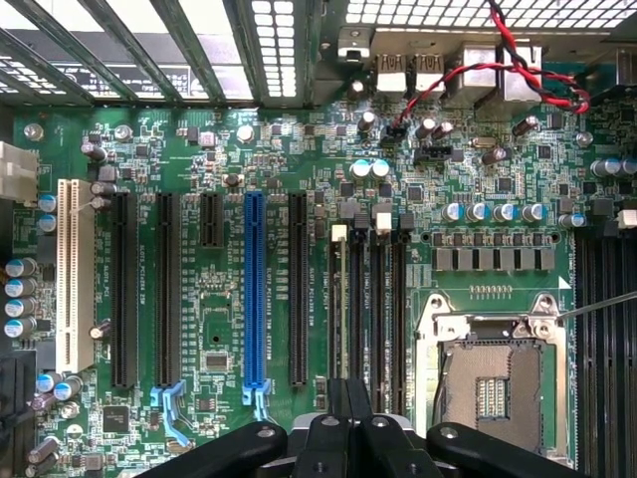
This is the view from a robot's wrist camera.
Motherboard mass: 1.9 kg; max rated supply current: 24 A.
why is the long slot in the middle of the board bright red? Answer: It's blue, not red.
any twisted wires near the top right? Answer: Yes, a red and black pair.
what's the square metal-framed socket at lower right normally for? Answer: Holding a CPU.
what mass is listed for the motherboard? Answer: The motherboard's listed mass is 1.9 kg.
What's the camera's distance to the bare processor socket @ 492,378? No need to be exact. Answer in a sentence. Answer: The image puts the bare processor socket @ 492,378 at a depth of 19 cm.
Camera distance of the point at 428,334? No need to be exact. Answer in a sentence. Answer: The z-distance from the camera to the point at 428,334 is 19 cm.
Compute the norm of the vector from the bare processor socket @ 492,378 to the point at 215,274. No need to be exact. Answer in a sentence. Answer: Measured in 3D, the distance from the bare processor socket @ 492,378 to the point at 215,274 is 15 cm.
